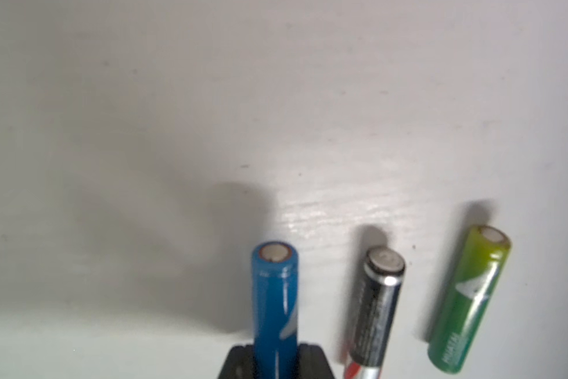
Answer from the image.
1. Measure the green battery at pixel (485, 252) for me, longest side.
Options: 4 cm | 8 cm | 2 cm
4 cm
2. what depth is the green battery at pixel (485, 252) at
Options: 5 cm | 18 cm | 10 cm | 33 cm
10 cm
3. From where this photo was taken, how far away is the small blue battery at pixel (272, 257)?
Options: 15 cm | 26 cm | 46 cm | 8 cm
8 cm
